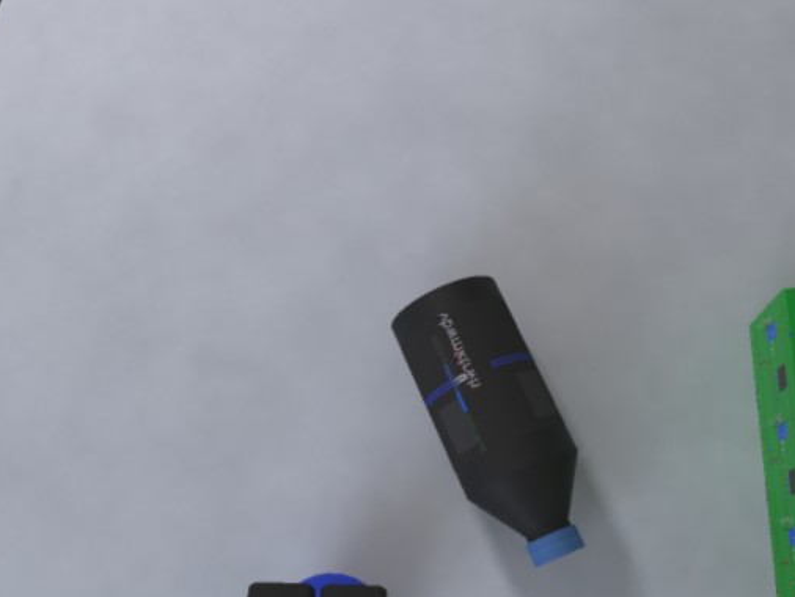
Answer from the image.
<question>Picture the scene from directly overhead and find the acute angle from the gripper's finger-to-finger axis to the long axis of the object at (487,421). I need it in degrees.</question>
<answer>66</answer>
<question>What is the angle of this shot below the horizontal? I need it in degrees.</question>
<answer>70</answer>
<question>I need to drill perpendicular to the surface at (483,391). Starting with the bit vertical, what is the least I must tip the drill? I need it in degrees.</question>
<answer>4</answer>
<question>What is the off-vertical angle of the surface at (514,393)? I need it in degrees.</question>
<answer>67</answer>
